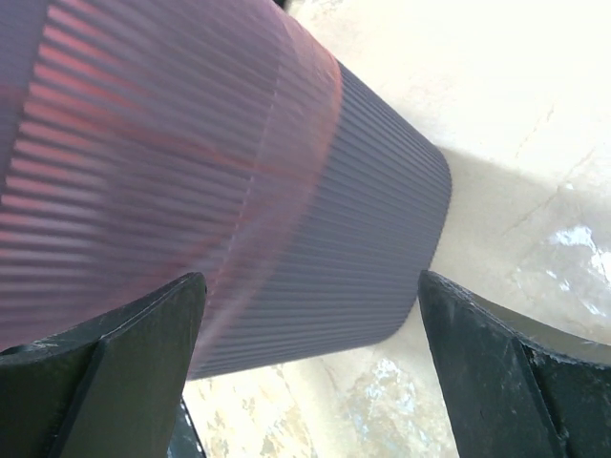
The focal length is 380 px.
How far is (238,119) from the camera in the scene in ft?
0.50

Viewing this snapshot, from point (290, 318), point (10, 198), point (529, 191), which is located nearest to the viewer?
point (10, 198)

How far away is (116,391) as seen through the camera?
0.277ft

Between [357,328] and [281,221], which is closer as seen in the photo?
[281,221]

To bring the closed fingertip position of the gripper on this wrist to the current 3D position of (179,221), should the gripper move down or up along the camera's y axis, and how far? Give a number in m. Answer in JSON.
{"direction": "up", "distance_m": 0.023}

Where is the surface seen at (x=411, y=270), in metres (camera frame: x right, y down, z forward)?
(0.076, 0.028, 0.290)

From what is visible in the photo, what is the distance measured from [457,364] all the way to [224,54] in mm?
135

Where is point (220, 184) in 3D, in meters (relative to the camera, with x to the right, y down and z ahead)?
(-0.038, -0.021, 0.153)

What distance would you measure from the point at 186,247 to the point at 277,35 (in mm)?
98

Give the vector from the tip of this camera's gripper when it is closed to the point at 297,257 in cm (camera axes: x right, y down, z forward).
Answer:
(-0.7, -0.6, 5.1)

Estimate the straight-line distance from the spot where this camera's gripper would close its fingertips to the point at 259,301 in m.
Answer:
0.05

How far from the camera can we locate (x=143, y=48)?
0.402 feet

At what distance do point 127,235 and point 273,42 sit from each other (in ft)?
0.32

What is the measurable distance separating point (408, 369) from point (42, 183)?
0.930ft

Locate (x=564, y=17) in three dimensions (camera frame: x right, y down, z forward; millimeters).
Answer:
(182, -157, 268)

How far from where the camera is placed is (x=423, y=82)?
345 mm

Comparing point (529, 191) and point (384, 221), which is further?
point (529, 191)

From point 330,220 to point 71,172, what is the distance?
12.6cm

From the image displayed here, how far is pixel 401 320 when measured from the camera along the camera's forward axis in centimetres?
31.3

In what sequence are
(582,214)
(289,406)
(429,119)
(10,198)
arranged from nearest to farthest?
(10,198) < (582,214) < (429,119) < (289,406)

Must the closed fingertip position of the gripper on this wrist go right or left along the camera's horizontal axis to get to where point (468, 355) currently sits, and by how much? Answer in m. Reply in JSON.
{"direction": "right", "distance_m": 0.044}

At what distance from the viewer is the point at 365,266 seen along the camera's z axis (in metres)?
0.24

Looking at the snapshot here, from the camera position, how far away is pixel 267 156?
16.6 cm

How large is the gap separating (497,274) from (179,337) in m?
0.23

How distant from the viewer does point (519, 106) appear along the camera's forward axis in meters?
0.28

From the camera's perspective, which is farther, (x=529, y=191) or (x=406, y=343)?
(x=406, y=343)

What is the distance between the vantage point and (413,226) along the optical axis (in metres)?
0.27
